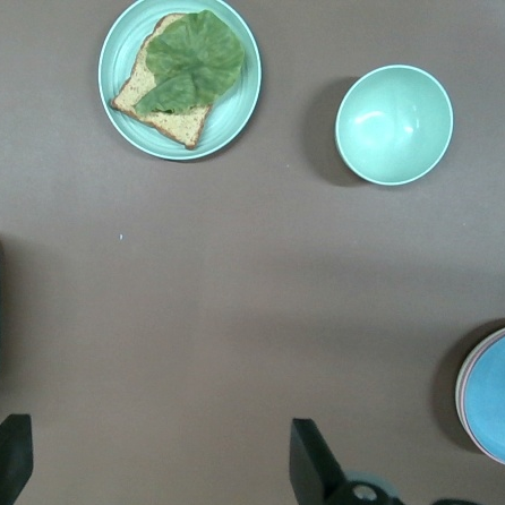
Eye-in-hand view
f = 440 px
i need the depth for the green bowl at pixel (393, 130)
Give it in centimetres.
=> 54.6
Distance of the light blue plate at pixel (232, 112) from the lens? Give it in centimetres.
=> 55.0
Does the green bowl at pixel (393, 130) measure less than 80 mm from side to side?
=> No.
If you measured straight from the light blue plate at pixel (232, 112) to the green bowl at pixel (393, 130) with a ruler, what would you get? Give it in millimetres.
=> 202
